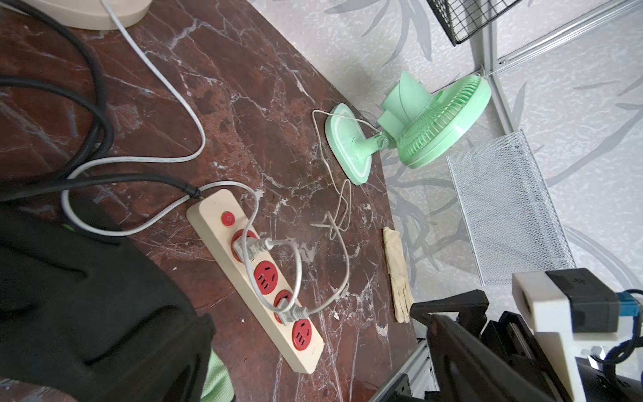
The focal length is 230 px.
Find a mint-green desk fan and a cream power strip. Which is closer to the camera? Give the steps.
Mint-green desk fan: pixel (423, 122), depth ~ 48.2 cm
Cream power strip: pixel (217, 218), depth ~ 24.7 cm
Depths: 24.7 < 48.2
Closer to the camera: cream power strip
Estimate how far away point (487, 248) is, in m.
0.65
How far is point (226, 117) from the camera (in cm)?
32.6
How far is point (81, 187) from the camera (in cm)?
17.3
